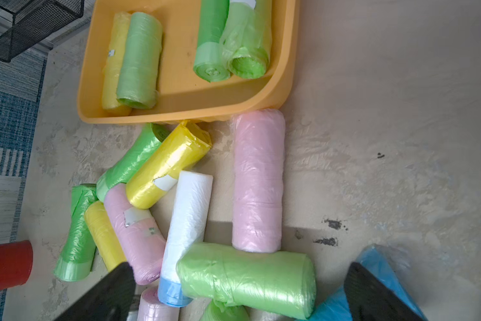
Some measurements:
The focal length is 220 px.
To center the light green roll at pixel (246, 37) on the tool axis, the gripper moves 5 mm to the right and 90 mm up.
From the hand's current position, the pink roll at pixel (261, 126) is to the right.
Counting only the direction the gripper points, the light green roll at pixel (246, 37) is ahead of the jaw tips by 200 mm.
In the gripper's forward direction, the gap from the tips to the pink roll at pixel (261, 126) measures 149 mm.
